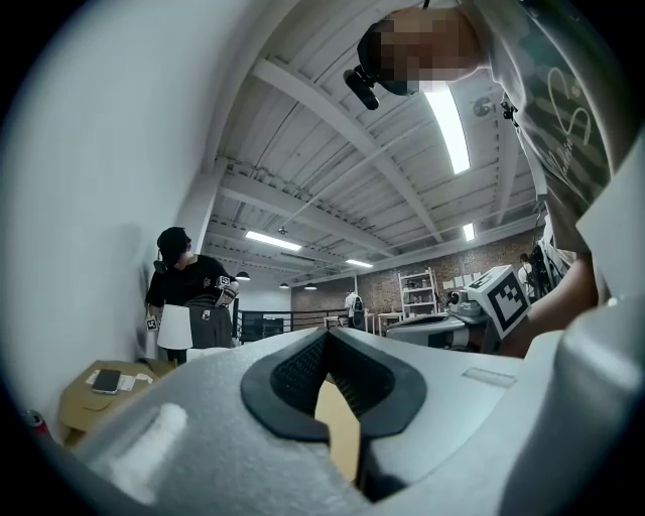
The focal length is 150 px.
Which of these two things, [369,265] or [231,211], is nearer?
[231,211]

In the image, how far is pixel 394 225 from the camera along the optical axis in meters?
3.64

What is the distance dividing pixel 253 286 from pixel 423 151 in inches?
218.95

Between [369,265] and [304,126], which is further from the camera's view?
[369,265]

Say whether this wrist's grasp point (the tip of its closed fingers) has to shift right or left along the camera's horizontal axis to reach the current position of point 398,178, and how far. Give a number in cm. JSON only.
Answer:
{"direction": "right", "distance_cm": 101.0}

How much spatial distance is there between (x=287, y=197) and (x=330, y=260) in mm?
3011

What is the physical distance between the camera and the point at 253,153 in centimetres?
172.0

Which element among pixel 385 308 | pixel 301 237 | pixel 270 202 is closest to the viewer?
pixel 270 202

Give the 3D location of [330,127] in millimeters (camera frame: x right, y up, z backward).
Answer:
(68, 1477, -1448)

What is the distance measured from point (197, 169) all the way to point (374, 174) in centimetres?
235.7

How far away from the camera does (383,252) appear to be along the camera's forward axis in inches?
176.96

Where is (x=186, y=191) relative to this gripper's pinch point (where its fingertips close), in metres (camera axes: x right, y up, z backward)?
(-1.388, 0.695, -1.049)

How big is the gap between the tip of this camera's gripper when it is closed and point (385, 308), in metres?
5.60

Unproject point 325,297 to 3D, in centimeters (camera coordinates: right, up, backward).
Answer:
(3.3, -153.4, -539.7)

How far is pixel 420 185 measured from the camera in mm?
2262

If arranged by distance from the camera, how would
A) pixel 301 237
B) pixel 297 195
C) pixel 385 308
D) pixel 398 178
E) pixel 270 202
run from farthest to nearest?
1. pixel 385 308
2. pixel 301 237
3. pixel 297 195
4. pixel 270 202
5. pixel 398 178

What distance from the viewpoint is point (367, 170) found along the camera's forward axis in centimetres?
208.0

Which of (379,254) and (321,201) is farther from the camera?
(379,254)

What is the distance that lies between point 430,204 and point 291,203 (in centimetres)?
278.6

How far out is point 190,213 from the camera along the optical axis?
1.26 meters

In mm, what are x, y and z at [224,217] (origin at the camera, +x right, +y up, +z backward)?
(-2301, 887, -3094)

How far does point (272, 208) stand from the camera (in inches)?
91.67

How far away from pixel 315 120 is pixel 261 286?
194.27 inches

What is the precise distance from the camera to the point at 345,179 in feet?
7.45

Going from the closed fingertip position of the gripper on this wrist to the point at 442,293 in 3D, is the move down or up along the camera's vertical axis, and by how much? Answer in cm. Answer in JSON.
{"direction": "down", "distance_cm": 110.2}

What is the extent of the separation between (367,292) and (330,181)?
4337 millimetres

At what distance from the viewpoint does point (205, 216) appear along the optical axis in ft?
4.54
